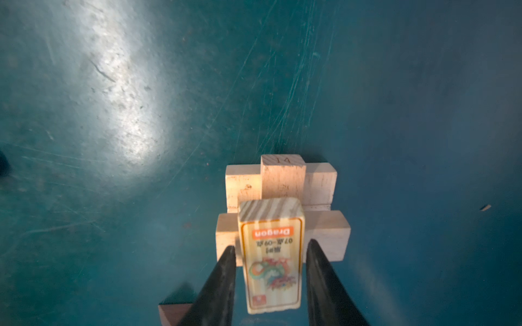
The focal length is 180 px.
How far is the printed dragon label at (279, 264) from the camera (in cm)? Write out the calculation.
Physical size ≈ 2.8 cm
Edges: (243, 268), (302, 263)
Size in the image = sqrt((302 - 243)^2 + (268 - 263)^2) = 59 px
Depth = focal length * physical size / size in the image = 180 * 2.8 / 59 = 8.5 cm
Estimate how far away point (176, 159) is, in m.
0.124
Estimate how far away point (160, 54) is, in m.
0.102
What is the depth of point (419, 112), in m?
0.127
